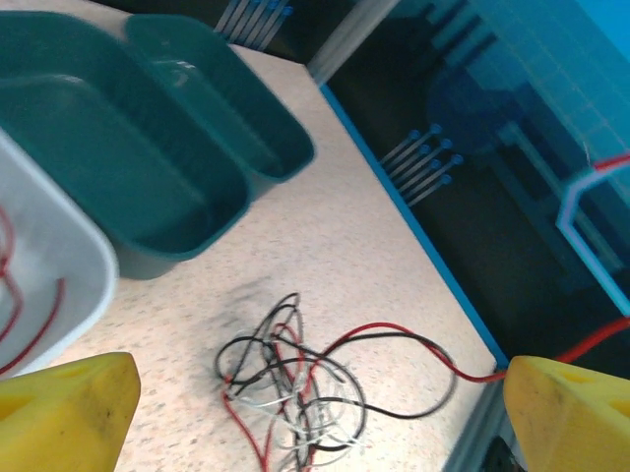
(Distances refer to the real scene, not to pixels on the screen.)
1. Report the point-to-point distance between the spot at x=304, y=407 and the spot at x=180, y=389. No need to be exact.
0.11 metres
2. which one closer to camera, the spot at x=304, y=407 or the spot at x=397, y=89?
the spot at x=304, y=407
3. Could you check which is nearer to the camera, the spot at x=180, y=389 or the spot at x=586, y=83?
the spot at x=180, y=389
4. How far is the spot at x=396, y=177 from where the picture was taken? No need to be exact.
0.81 metres
5. The spot at x=199, y=88 and the spot at x=179, y=389: which of them is farther from the lens?
the spot at x=199, y=88
